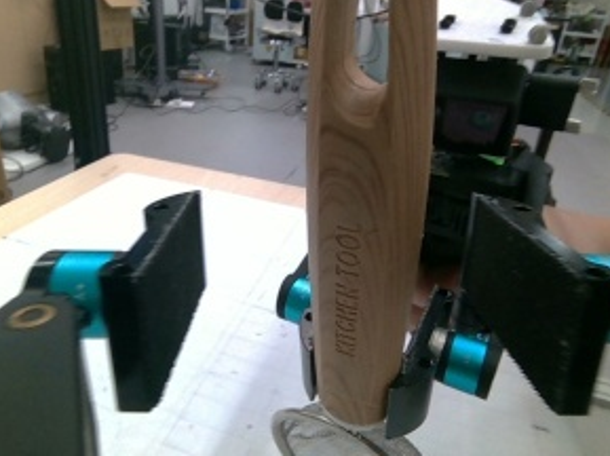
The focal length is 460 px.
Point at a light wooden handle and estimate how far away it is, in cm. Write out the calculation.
Location: (370, 119)
Edges: (309, 185), (425, 188)
Apparent size = √((425 - 309)² + (188 - 185)²) = 116 px
Real size ≈ 2.1 cm
Distance = focal length · real size / apparent size = 460 · 2.1 / 116 = 8.3 cm
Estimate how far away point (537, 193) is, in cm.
18.0
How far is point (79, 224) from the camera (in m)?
0.482
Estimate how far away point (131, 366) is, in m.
0.077
